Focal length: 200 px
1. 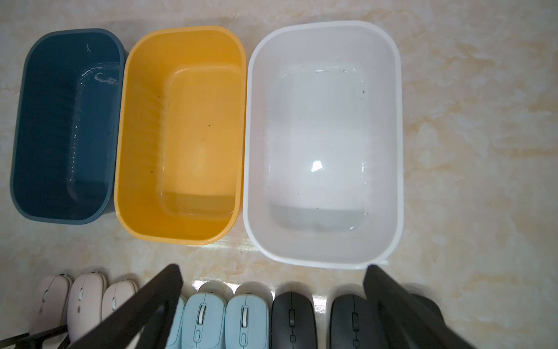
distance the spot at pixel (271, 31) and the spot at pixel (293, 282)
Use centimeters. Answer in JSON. {"result_cm": 34.0}
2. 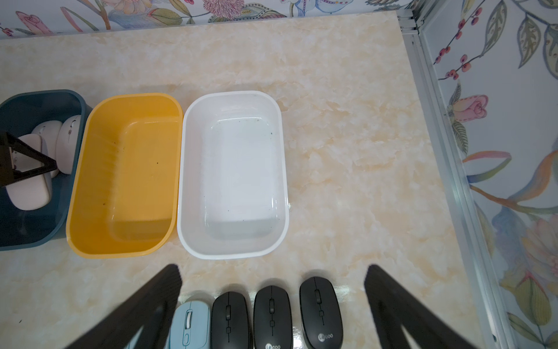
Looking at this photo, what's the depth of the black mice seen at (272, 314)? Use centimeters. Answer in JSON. {"result_cm": 28.5}
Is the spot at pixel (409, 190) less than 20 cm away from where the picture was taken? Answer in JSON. {"result": false}
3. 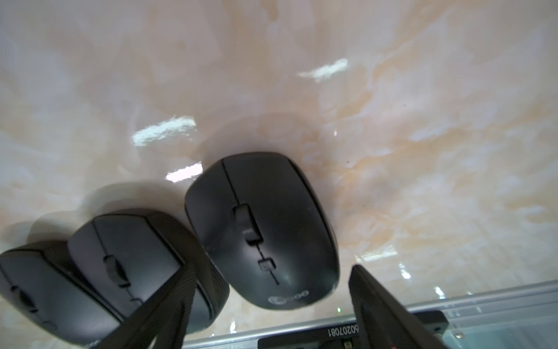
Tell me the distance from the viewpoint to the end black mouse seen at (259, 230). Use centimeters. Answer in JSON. {"result_cm": 7.6}
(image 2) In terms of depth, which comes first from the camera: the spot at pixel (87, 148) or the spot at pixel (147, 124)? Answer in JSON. {"result": "spot at pixel (87, 148)"}
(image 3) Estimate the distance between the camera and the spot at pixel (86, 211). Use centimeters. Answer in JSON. {"result_cm": 10.1}
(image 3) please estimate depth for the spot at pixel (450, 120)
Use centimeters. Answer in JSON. {"result_cm": 8.0}
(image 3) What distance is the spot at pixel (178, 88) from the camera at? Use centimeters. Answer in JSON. {"result_cm": 7.0}
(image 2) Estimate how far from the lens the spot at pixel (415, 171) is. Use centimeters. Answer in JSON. {"result_cm": 36.0}
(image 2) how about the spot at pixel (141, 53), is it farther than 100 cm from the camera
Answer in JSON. {"result": false}
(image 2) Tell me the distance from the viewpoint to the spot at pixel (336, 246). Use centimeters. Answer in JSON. {"result_cm": 33.1}
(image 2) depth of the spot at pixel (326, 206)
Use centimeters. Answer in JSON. {"result_cm": 34.7}
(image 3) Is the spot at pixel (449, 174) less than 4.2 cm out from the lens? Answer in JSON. {"result": false}
